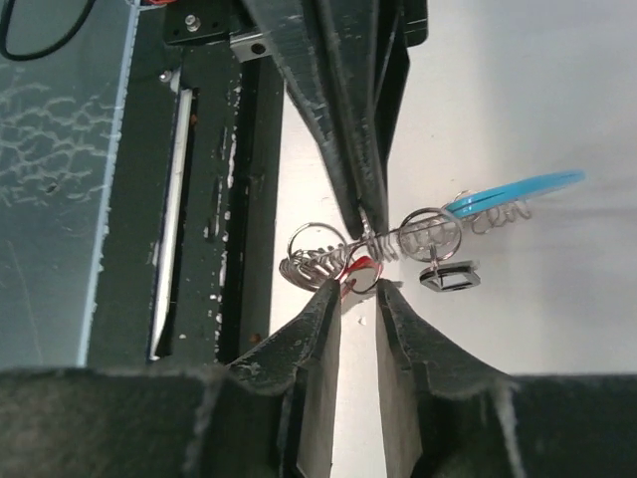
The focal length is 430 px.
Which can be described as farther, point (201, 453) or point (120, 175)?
point (120, 175)

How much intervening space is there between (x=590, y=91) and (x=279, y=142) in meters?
0.24

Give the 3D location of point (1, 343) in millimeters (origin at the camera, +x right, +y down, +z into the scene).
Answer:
(-276, 91, 402)

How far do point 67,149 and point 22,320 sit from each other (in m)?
0.16

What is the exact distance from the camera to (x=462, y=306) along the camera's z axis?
0.908 feet

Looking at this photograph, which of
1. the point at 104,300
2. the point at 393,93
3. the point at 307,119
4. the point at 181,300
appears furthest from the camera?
the point at 104,300

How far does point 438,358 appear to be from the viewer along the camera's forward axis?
8.0 centimetres

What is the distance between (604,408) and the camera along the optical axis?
0.03 m

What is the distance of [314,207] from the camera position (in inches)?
13.02

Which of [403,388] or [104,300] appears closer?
[403,388]

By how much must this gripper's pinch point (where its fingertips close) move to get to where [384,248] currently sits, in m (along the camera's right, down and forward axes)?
(0.010, -0.014, 0.001)

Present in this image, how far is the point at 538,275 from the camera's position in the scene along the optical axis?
264 millimetres

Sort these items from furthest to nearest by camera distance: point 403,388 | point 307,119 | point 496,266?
point 496,266 → point 307,119 → point 403,388

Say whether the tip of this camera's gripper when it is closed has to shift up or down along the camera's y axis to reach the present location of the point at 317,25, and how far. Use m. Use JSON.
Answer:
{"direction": "up", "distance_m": 0.078}

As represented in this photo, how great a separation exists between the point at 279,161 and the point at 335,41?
0.793ft

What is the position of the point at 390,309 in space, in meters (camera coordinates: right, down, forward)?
(0.019, 0.018, 0.110)

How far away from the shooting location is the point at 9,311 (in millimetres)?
408

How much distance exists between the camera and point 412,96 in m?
0.32

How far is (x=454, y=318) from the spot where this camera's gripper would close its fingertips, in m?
0.15

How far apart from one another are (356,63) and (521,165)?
0.680ft

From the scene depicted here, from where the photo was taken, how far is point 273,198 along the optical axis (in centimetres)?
35.5

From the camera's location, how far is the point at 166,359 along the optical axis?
1.127 ft

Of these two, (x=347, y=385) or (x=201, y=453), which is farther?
(x=347, y=385)

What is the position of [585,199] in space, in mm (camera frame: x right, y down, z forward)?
(176, -26, 264)

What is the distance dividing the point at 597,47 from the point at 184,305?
1.187 ft

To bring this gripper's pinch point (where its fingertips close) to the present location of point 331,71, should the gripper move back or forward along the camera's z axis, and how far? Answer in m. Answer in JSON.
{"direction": "back", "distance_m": 0.024}

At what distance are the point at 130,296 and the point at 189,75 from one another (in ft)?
0.66
